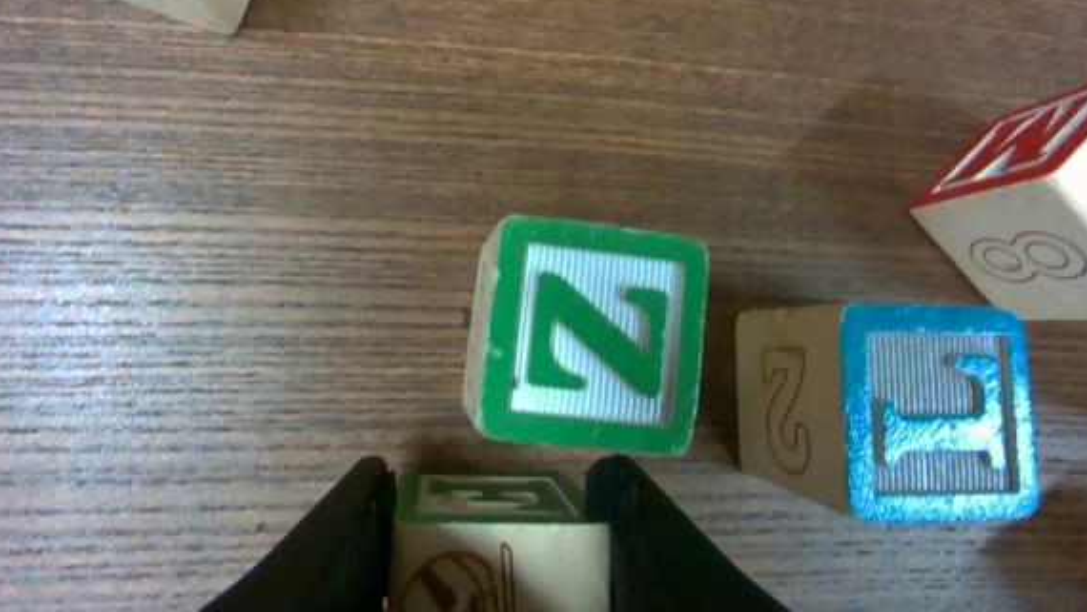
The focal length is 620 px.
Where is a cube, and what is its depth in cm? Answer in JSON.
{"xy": [588, 304], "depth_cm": 8.5}
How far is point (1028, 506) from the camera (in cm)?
8.8
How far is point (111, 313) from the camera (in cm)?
10.9
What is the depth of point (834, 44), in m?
0.13
